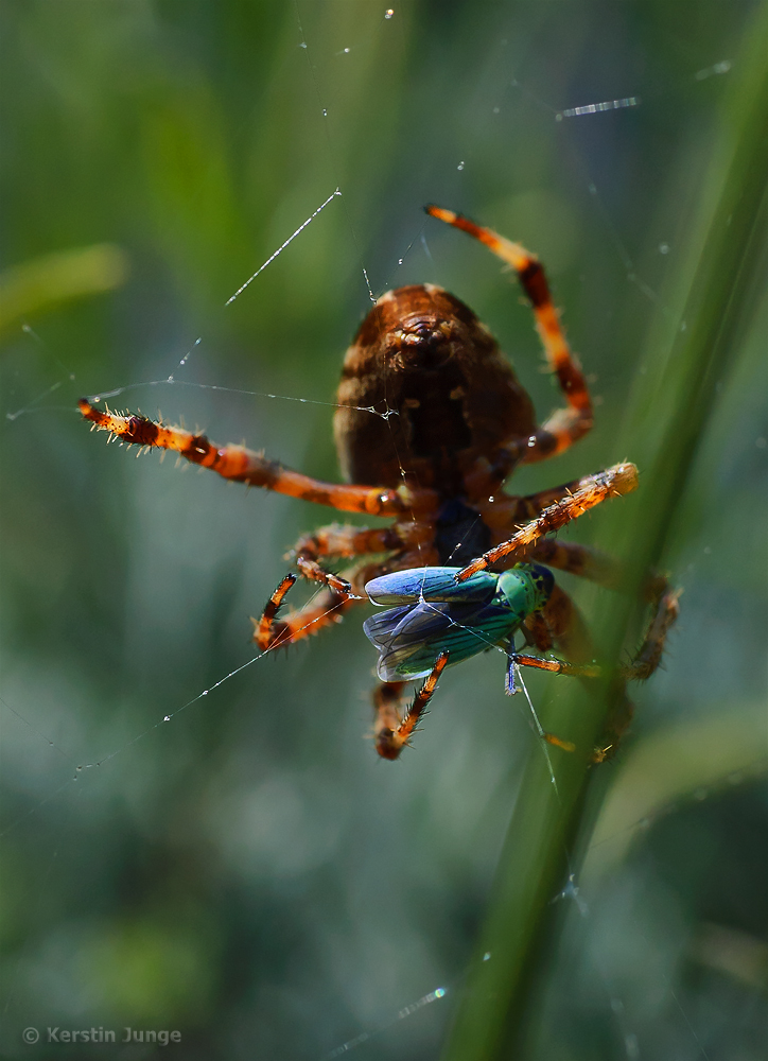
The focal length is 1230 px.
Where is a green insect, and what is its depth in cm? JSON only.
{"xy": [450, 616], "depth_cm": 4.3}
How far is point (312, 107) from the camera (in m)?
0.063
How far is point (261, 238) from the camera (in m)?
0.061
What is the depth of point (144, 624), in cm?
6.6
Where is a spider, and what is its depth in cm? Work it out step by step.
Position in the image: (440, 482)
Edges: (343, 367), (627, 724)
Apparent size = √((627 − 343)² + (724 − 367)²) = 456 px
Actual size ≈ 1.9 cm
Distance = focal length × actual size ÷ apparent size = 1230 × 1.9 ÷ 456 = 5.1 cm
